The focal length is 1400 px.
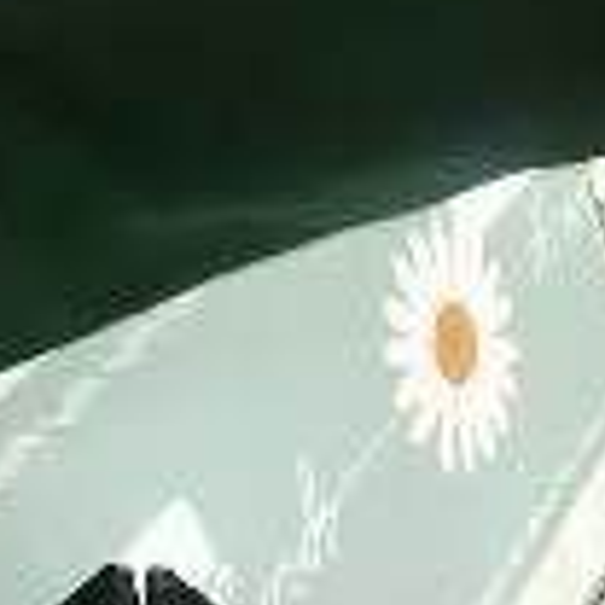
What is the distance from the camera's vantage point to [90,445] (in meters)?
0.43

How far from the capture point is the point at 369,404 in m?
0.55

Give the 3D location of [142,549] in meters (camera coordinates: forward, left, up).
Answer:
(0.443, 0.051, -0.079)

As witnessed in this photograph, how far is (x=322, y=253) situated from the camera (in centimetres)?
53.2

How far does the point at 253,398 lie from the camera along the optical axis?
1.624 feet

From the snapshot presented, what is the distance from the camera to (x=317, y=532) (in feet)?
1.70

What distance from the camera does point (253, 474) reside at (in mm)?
491

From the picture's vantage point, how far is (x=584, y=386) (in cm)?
69.0

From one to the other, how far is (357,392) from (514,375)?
12.0 cm

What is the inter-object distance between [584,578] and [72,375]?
34.6cm

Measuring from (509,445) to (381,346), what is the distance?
4.13 inches

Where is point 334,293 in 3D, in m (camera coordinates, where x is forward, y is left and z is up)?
(0.538, -0.012, 0.003)

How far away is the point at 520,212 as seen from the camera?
25.73 inches

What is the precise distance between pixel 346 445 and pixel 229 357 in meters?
0.07

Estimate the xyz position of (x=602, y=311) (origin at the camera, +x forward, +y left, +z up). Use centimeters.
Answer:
(70.9, -14.7, -0.5)

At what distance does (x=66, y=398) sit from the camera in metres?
0.42

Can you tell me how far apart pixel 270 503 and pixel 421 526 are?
3.90 inches

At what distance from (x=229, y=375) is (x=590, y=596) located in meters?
0.28
